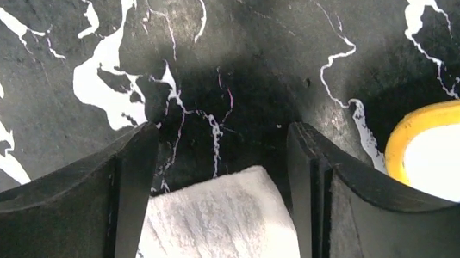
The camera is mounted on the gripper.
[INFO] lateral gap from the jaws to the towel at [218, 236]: left 0.003 metres
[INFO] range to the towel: 0.162 metres
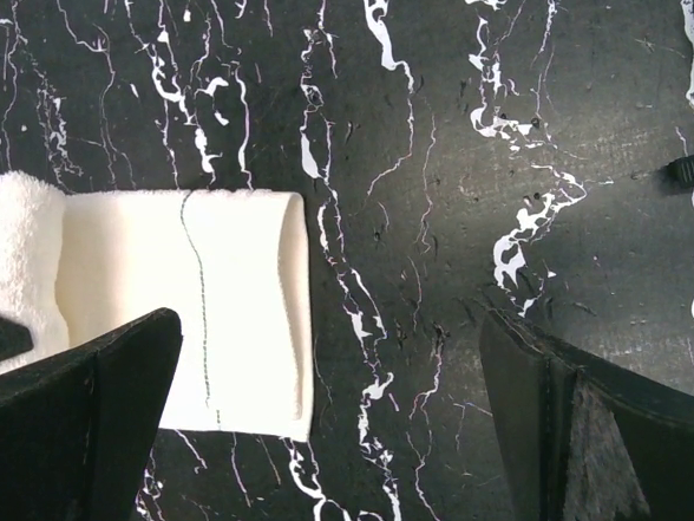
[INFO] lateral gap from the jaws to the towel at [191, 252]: left 0.095 metres
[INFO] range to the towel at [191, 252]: 0.327 metres
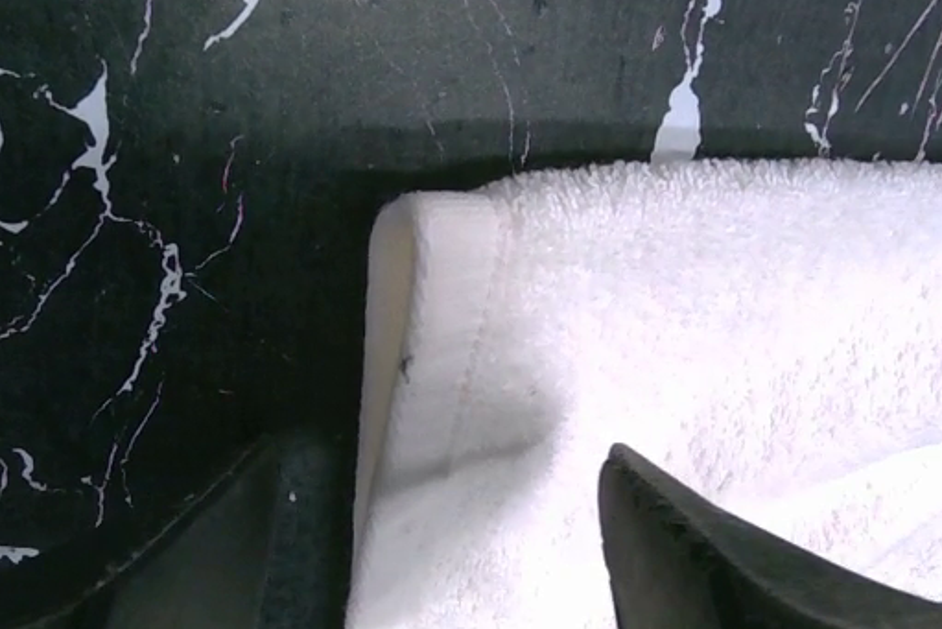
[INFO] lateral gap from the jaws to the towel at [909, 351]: right 0.113 metres
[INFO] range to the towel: 0.189 metres
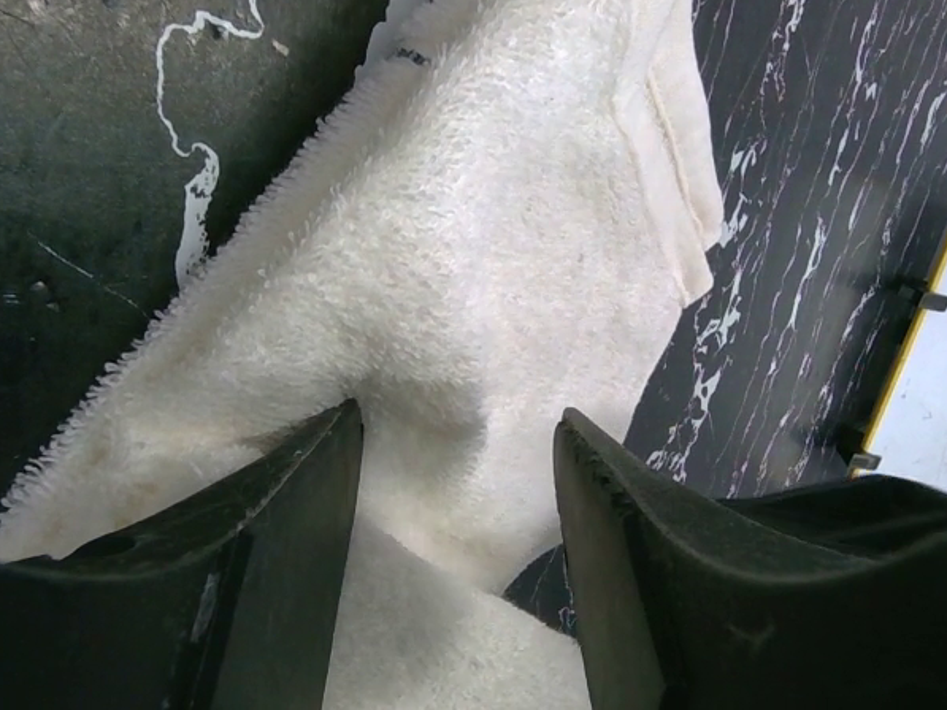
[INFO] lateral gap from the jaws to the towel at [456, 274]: right 0.001 metres
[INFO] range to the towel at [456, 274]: 0.135 metres
